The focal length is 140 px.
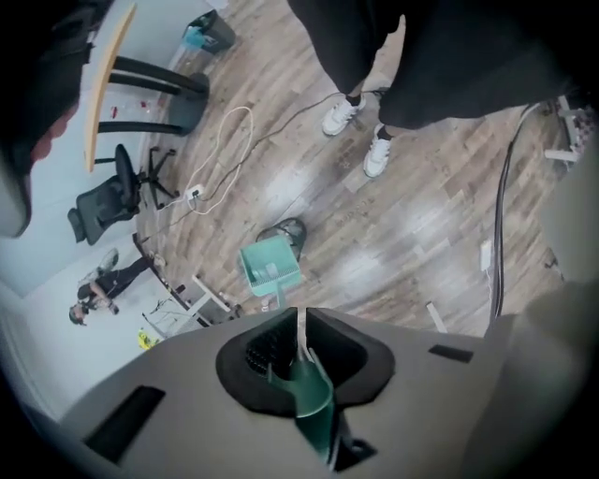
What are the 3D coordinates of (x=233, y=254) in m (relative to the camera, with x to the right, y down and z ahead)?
(-0.554, 0.130, 1.097)

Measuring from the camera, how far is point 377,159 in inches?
22.90

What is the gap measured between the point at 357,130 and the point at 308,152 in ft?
0.927

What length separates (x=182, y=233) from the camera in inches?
46.79

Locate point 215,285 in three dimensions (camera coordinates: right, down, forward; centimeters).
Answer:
(-91.6, 50.4, 135.0)

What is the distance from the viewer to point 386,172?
0.636 meters

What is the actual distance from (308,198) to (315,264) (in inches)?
17.11

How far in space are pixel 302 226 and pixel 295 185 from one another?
244 mm

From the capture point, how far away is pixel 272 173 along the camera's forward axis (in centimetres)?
77.9

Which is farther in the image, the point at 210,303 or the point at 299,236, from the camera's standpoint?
the point at 210,303

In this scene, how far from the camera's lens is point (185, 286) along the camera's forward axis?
159.9 cm

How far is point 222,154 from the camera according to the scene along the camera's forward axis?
0.796 m

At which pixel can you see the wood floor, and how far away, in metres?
(281, 192), 0.811 metres

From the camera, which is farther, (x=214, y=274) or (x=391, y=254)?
(x=214, y=274)

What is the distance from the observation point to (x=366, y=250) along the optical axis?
82.1 centimetres

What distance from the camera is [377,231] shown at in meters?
0.764

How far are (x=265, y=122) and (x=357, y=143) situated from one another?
0.535 metres

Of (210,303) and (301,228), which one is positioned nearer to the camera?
(301,228)
